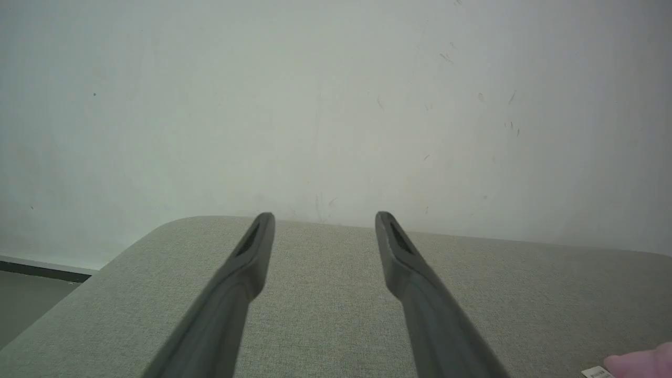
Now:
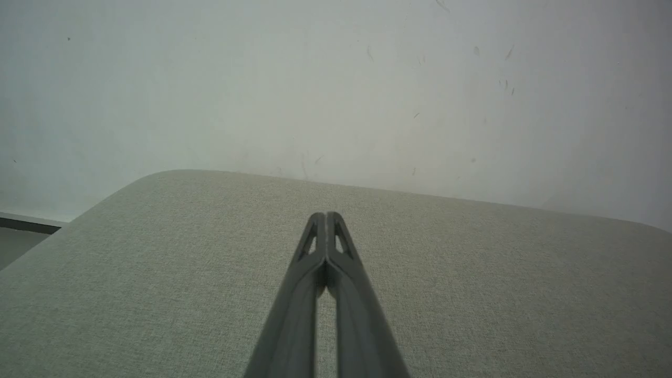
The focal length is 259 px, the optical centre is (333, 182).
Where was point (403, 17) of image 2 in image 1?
[411, 69]
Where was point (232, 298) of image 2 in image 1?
[267, 360]
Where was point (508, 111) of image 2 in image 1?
[515, 150]
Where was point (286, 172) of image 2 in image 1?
[300, 214]
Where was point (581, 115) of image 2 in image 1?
[586, 152]
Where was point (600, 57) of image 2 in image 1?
[598, 98]
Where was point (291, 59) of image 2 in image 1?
[306, 109]
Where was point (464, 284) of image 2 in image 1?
[496, 336]
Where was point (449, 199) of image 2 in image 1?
[466, 240]
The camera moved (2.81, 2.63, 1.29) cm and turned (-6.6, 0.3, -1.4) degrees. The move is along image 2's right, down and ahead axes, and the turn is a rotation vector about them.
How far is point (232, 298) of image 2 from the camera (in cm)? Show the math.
In image 1: (267, 360)
Lens distortion: small
Without the rotation = (267, 360) rotated by (6.6, -0.3, 1.4) degrees = (266, 318)
Parallax in x = 266 - 232 = 34 px
Pixels from centre = 266 - 333 = -67 px
Depth = (focal length * move right - pixels from centre * move ahead) / parallax = (259 * 2.81 - (-67) * 1.29) / 34 = (727.79 - (-86.43)) / 34 = 814.22 / 34 = 23.9 cm
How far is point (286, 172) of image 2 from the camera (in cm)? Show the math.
In image 1: (300, 214)
Lens distortion: small
Without the rotation = (300, 214) rotated by (6.6, -0.3, 1.4) degrees = (298, 183)
Parallax in x = 298 - 286 = 12 px
Pixels from centre = 298 - 333 = -35 px
Depth = (focal length * move right - pixels from centre * move ahead) / parallax = (259 * 2.81 - (-35) * 1.29) / 12 = (727.79 - (-45.15)) / 12 = 772.94 / 12 = 64.4 cm
